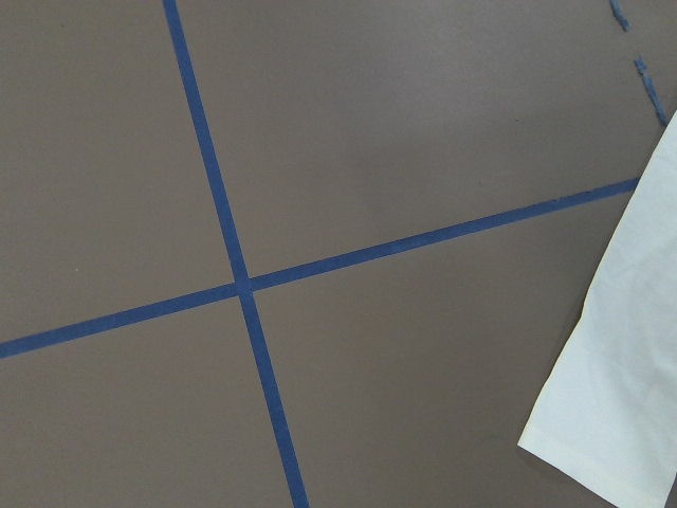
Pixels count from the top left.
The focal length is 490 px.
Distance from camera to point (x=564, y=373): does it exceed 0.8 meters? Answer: Nope.
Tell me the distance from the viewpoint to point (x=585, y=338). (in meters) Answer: Around 0.385 meters.
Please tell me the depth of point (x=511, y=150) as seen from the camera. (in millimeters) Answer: Around 415 millimeters.
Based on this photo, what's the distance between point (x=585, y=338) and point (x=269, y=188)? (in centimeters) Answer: Around 27.2 centimeters.
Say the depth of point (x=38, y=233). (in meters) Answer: Around 0.340 meters.
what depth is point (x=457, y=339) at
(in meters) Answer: Around 0.374 meters.
